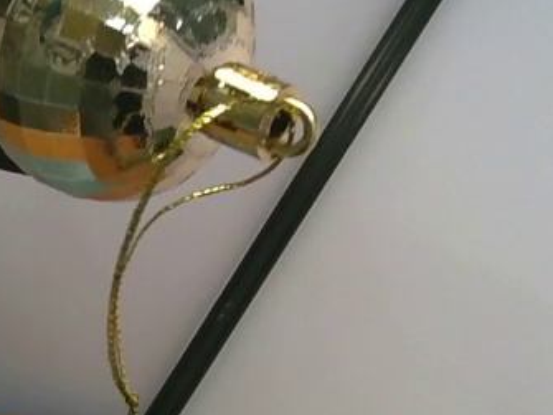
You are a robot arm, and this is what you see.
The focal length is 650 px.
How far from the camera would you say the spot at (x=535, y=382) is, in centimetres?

60.5

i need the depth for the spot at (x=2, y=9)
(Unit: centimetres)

8.2

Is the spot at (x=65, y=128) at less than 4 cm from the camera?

no

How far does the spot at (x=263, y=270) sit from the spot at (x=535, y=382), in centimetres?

35.9

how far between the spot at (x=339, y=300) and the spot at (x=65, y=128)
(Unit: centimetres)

70.5

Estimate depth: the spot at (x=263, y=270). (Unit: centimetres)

84.4

